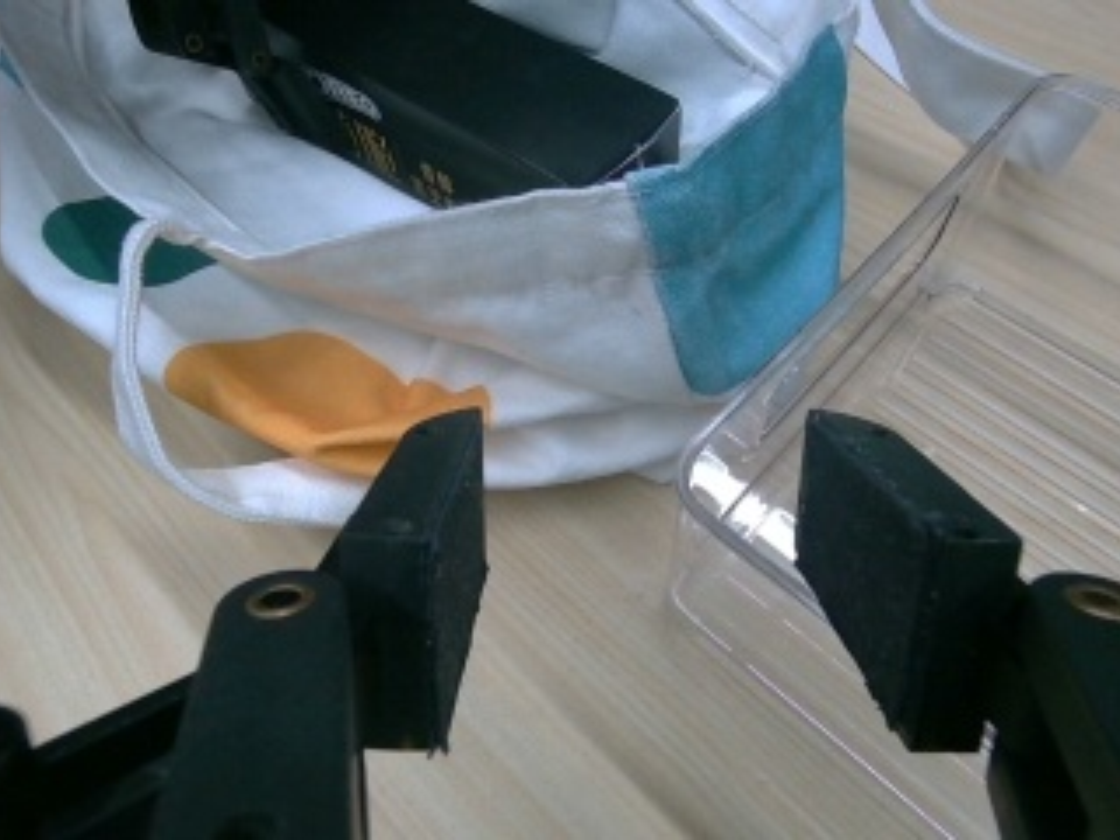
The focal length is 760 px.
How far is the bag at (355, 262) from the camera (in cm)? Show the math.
True size ~ 24.8 cm
Opposite edges: (8, 262), (838, 262)
Size in pixels = 838 - 8 = 830 px
Distance = focal length * true size / size in pixels = 760 * 24.8 / 830 = 22.7 cm
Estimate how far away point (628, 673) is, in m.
0.201
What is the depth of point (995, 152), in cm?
19.6
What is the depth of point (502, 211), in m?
0.159
